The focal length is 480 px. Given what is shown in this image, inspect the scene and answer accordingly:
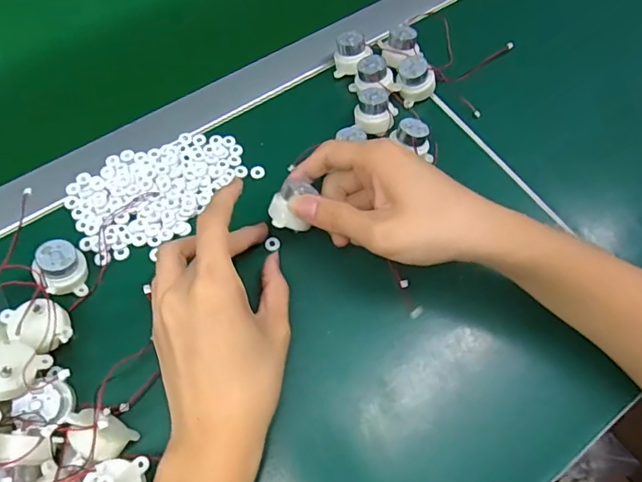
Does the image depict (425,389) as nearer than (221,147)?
Yes

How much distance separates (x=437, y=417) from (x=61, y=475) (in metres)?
0.219

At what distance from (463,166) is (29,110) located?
2.567ft

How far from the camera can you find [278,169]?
0.380m

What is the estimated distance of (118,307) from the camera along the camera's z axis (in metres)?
0.340

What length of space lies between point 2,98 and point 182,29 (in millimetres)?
333

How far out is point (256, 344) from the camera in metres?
0.269

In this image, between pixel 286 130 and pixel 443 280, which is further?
pixel 286 130

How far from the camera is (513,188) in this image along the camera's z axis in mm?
386

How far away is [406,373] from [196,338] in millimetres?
144

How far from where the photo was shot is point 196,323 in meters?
0.257

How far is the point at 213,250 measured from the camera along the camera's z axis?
0.870ft

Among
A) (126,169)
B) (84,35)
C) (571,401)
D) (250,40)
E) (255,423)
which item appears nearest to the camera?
(255,423)

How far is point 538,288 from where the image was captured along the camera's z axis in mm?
297

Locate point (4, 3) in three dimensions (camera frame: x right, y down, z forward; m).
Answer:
(-0.506, -0.380, 0.781)

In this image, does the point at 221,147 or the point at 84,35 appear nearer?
the point at 221,147

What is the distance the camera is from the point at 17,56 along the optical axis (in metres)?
0.816

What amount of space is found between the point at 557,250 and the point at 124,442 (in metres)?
0.277

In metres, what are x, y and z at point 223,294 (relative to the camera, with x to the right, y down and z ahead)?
(-0.052, 0.029, 0.259)

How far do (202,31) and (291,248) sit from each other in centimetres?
74.5

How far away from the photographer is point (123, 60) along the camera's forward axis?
0.914 meters

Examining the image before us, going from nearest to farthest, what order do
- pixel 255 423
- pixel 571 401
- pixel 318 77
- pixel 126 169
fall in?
1. pixel 255 423
2. pixel 571 401
3. pixel 126 169
4. pixel 318 77

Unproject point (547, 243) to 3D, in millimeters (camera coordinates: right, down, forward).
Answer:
(135, 1, 285)
